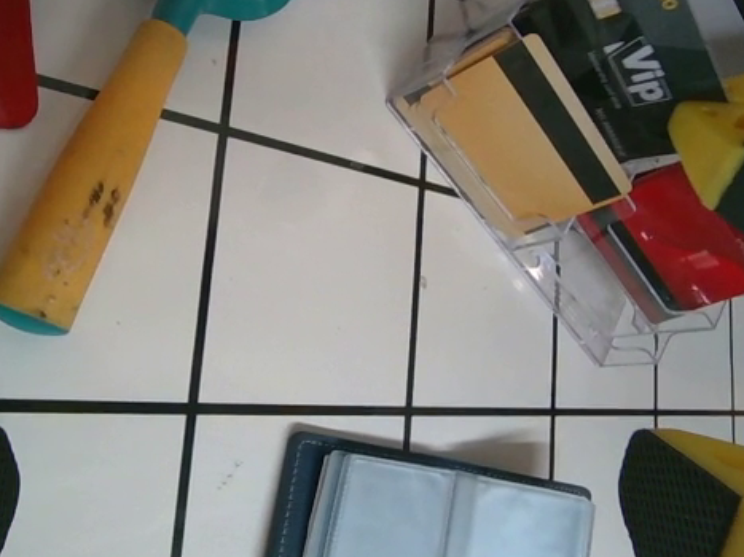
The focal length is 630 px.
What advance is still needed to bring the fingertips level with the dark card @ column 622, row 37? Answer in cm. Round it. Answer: Around 18 cm to go.
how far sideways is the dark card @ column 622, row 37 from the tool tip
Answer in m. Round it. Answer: 0.12 m to the right, roughly.
